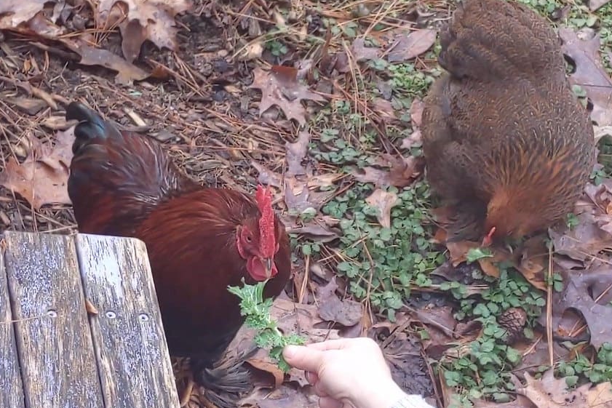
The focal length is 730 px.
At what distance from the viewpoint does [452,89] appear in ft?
12.6

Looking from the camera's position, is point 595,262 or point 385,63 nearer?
point 595,262

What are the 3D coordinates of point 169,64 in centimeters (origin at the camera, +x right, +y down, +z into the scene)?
(-76, -78, 408)

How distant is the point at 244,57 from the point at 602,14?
2.46 meters

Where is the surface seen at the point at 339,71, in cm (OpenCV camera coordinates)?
(20, -79, 440)

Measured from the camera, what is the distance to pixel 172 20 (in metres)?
4.12

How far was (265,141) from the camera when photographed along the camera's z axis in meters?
3.97

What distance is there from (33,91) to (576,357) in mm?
2930

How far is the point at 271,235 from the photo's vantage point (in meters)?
2.28

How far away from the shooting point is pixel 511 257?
368cm

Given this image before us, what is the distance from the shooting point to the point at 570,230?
3844 millimetres

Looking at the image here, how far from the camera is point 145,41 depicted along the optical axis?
404 centimetres

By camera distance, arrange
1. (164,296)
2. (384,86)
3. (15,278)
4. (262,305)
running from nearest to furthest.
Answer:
1. (15,278)
2. (262,305)
3. (164,296)
4. (384,86)

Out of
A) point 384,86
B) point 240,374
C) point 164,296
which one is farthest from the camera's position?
point 384,86

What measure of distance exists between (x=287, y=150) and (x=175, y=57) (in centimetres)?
85

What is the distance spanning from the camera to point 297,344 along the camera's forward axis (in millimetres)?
1792

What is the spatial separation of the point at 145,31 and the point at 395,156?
1.53 m

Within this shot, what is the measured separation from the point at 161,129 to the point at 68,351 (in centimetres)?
261

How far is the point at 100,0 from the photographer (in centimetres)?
411

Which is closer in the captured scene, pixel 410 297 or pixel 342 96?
pixel 410 297

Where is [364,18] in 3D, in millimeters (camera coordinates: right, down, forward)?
(375, -1194, 4736)

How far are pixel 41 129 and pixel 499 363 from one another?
96.2 inches

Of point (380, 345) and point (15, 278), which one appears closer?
point (15, 278)
